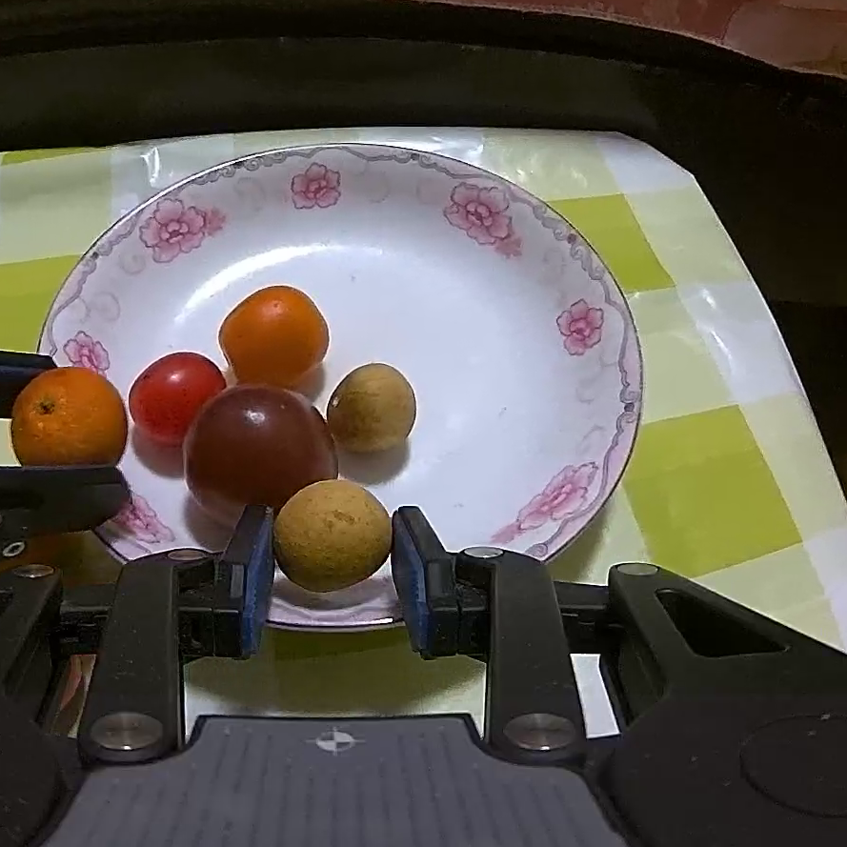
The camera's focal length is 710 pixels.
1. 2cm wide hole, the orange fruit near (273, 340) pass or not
No
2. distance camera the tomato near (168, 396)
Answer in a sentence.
The depth is 19.9cm.
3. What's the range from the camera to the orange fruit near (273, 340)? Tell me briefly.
Around 21.0cm.
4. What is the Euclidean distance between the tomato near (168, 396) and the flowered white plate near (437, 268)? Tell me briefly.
11.1cm or so.
